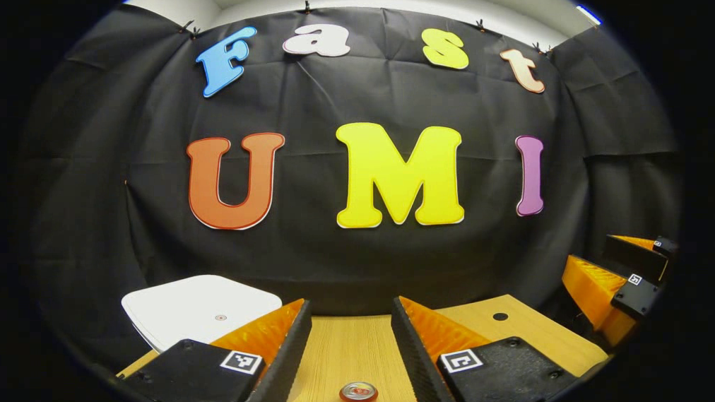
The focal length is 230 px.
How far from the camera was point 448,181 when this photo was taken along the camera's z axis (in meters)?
0.577

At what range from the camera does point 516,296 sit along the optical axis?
62.9 cm

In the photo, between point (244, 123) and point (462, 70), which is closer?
point (244, 123)

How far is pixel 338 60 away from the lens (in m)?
0.579

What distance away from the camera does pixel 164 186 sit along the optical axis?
500mm

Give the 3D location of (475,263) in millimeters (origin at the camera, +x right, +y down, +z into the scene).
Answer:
(361, 213, 596)

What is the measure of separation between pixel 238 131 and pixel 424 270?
2.251 ft

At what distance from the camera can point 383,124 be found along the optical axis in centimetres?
57.4

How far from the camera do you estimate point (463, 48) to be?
616 mm

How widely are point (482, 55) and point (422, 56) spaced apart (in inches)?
11.63

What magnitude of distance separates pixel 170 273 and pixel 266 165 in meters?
0.520

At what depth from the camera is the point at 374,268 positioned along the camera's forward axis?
22.11 inches

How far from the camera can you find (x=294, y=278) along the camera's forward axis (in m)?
0.540

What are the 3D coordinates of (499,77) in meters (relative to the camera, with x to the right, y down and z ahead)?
(0.537, -0.538, 0.607)

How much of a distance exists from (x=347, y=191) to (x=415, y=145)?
0.747 ft

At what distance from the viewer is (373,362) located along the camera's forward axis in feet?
1.317

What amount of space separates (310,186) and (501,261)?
65.1 cm

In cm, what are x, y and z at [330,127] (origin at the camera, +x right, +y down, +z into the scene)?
(-7.2, -22.1, 56.6)

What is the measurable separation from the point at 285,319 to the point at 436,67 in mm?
835
